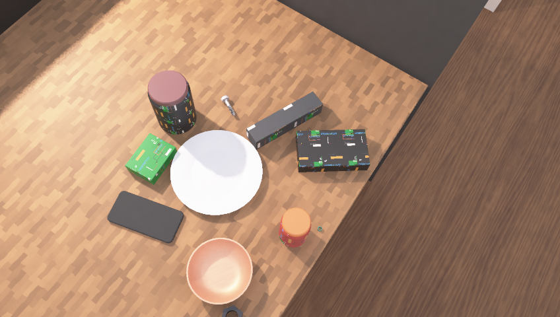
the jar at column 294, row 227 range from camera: 895 mm
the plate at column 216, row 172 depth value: 1034 mm
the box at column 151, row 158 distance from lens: 1013 mm
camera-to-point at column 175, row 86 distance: 960 mm
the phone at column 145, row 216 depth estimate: 981 mm
